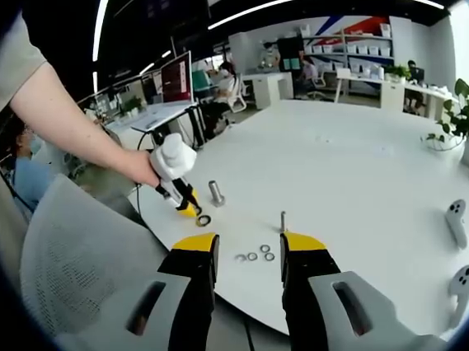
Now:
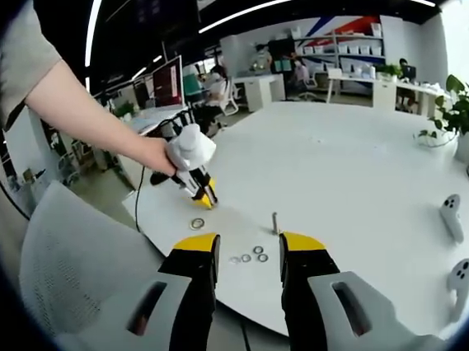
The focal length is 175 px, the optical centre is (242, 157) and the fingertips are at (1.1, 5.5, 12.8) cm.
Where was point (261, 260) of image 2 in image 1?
[268, 259]
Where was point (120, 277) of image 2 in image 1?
[124, 272]
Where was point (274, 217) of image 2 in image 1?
[282, 216]
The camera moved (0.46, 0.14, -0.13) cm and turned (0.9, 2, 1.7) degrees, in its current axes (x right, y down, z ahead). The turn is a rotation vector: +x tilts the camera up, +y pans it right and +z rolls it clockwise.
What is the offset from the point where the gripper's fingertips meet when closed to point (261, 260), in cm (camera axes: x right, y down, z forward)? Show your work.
In image 1: (268, 259)
Lens distortion: too large to triangulate
Depth ≈ 26.8 cm
Right of the camera ≈ 3.4 cm
Down from the camera ≈ 18.1 cm
Offset = (right, down, depth) − fingertips = (3.4, 18.1, 26.8) − (1.1, 5.5, 12.8) = (2.3, 12.6, 14.0) cm
Would the fingertips close on that exact spot? no
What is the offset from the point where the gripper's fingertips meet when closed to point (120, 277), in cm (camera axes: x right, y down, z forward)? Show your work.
In image 1: (124, 272)
Lens distortion: too large to triangulate
Depth ≈ 18.8 cm
Right of the camera ≈ -20.6 cm
Down from the camera ≈ 20.3 cm
Offset = (right, down, depth) − fingertips = (-20.6, 20.3, 18.8) − (1.1, 5.5, 12.8) = (-21.7, 14.8, 6.0) cm
Would the fingertips close on that exact spot? no
